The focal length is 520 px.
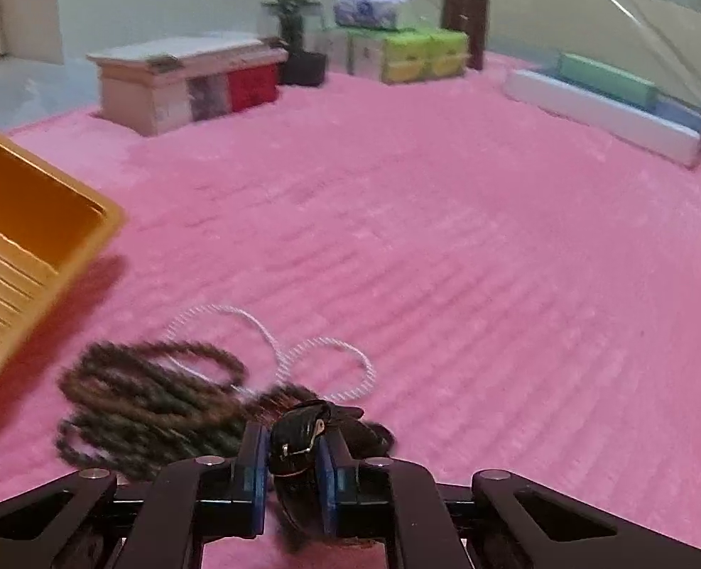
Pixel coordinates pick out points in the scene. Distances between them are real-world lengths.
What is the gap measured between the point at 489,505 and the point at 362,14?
1.023 meters

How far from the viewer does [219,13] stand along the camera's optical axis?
4.982 ft

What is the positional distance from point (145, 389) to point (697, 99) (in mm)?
1717

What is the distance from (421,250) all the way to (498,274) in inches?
2.59

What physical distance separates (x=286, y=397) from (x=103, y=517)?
8.01 inches

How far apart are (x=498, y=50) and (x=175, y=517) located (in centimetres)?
192.4

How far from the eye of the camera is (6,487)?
0.691 feet

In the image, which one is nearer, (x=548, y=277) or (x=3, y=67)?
(x=548, y=277)

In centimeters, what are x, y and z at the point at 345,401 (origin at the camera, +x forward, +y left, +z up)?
(29.0, 0.2, -6.5)

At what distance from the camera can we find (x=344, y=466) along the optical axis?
99 mm

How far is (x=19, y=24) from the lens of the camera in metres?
1.393

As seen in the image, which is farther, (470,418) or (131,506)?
(470,418)

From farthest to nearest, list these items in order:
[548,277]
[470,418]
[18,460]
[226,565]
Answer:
1. [548,277]
2. [470,418]
3. [18,460]
4. [226,565]

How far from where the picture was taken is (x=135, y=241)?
41.0 cm

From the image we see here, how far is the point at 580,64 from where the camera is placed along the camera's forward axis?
921 millimetres

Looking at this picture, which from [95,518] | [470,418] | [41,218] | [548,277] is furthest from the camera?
[548,277]

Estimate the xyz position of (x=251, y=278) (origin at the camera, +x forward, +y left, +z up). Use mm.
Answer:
(380, 71, 5)

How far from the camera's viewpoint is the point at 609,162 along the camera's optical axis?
0.680 meters

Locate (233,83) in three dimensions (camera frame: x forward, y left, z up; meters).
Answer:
(0.712, 0.161, 0.289)

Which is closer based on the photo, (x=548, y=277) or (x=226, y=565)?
(x=226, y=565)

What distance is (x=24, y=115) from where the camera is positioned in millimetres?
769

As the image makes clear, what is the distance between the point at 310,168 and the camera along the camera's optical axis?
55.8cm

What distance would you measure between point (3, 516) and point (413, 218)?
442mm
